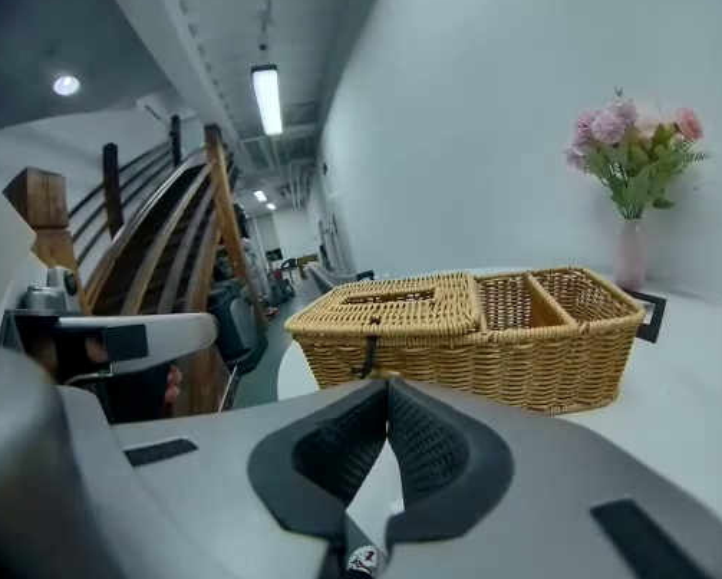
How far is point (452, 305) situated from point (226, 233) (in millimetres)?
2680

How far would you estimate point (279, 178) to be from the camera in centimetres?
412.3

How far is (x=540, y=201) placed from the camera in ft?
1.346

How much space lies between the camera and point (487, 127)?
1.538 feet

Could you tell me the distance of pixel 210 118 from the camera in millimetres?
1791

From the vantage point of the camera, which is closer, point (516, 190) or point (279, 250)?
point (516, 190)

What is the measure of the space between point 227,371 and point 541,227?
6.744 feet

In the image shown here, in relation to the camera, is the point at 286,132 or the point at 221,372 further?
the point at 286,132

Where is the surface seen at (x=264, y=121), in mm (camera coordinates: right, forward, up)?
(-1139, 1993, 1859)

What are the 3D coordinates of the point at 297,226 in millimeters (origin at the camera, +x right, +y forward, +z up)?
(-1430, 4710, 1392)

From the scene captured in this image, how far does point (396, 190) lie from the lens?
113.4 centimetres

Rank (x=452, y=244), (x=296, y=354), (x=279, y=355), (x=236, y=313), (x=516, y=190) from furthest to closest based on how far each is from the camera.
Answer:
1. (x=279, y=355)
2. (x=236, y=313)
3. (x=452, y=244)
4. (x=516, y=190)
5. (x=296, y=354)

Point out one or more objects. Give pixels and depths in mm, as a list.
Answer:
- box [470, 331]: 142 mm

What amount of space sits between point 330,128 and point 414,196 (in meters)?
1.890

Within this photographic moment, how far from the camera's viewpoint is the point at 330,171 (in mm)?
2676

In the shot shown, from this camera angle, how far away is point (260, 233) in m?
4.608

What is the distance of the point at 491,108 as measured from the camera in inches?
16.82

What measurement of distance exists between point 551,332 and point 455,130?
0.762 metres
